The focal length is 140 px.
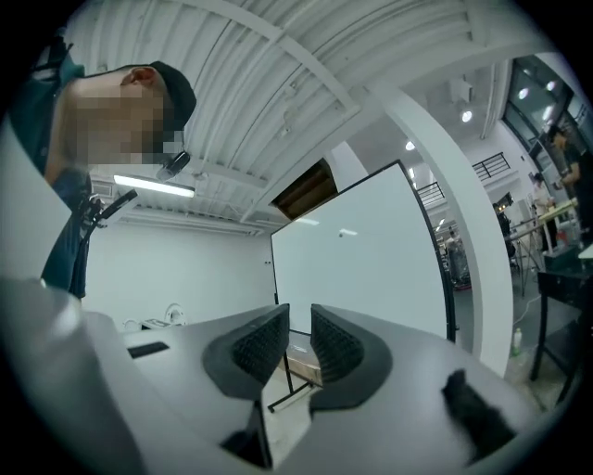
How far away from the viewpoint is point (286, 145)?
5.203 feet

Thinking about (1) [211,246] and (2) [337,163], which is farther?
(1) [211,246]

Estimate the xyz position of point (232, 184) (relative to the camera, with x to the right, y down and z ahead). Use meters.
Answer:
(-1.013, -0.806, 1.907)

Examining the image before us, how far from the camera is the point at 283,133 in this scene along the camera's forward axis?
4.459 ft

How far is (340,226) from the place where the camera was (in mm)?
782

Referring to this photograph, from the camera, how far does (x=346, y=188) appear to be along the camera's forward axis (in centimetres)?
76.7

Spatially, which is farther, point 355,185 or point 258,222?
point 258,222

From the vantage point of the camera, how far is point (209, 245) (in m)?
2.625

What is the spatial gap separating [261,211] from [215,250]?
1.288 metres

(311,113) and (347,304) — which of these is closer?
(347,304)

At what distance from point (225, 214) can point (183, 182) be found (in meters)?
1.202

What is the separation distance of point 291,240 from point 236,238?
2.433 m

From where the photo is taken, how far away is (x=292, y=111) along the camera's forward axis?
1.180m

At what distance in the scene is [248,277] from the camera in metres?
3.015

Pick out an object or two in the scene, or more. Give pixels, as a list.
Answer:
- stand (291, 392)

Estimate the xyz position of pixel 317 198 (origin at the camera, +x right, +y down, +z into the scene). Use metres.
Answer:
(0.293, -0.625, 2.197)

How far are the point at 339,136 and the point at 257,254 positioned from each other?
2950 mm

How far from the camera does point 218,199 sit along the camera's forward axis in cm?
231.9
